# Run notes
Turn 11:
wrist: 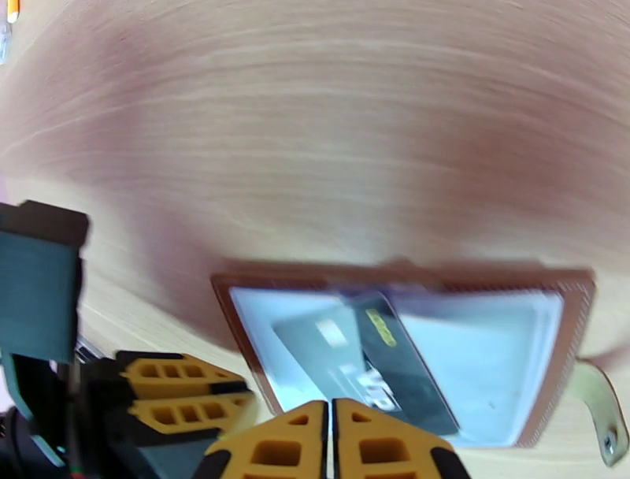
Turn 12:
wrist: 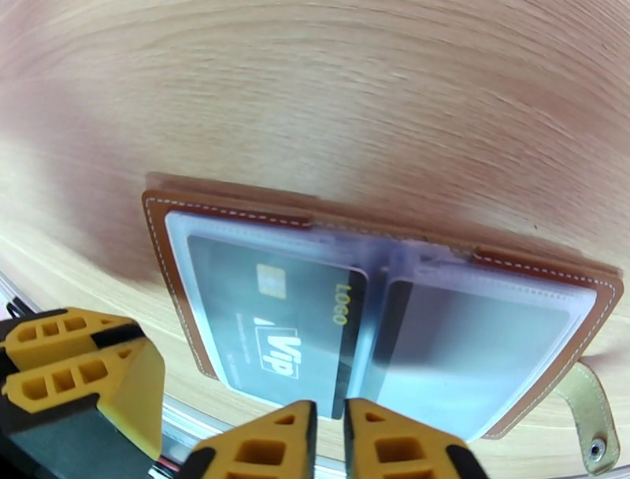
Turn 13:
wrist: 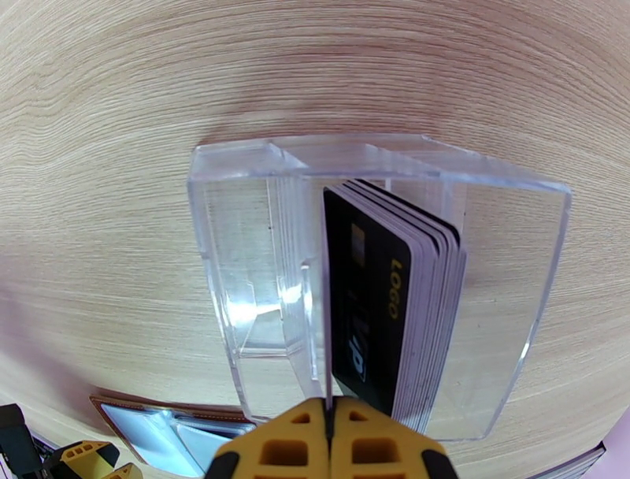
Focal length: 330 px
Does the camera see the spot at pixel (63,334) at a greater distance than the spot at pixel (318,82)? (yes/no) Yes.
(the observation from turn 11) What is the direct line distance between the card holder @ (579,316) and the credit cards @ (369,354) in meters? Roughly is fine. 0.09 m.
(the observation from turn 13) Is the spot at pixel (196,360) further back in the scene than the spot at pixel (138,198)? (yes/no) Yes.
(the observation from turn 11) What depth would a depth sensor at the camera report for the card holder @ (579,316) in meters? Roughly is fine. 0.09 m.
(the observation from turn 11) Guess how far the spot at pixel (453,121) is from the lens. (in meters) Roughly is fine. 0.08 m.
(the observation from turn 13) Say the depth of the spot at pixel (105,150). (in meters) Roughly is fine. 0.12 m.
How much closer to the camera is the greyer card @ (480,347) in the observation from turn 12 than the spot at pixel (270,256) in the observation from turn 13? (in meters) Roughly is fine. 0.06 m.
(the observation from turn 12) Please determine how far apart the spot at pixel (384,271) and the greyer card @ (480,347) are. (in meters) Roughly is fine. 0.04 m.
